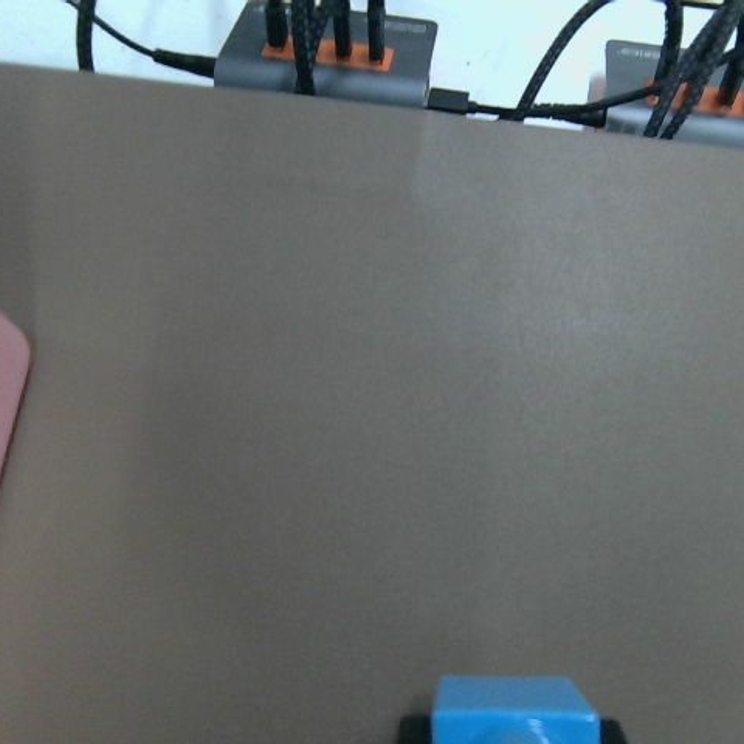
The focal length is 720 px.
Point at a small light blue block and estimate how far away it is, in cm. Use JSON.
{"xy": [478, 709], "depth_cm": 15.1}
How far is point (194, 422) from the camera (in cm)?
20.3
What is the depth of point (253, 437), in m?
0.202
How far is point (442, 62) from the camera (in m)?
0.357
